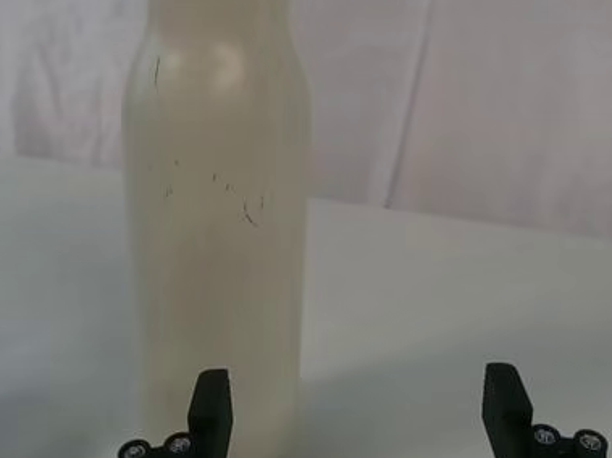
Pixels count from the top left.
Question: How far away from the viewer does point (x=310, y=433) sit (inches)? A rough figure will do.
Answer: approximately 12 in

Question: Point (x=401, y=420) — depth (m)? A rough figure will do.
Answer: approximately 0.32 m

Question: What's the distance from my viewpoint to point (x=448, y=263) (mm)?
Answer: approximately 479 mm

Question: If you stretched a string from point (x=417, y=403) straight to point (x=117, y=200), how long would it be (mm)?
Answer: approximately 350 mm

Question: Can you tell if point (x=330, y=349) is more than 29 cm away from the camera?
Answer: yes

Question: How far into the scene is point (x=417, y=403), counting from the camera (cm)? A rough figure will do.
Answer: approximately 33 cm

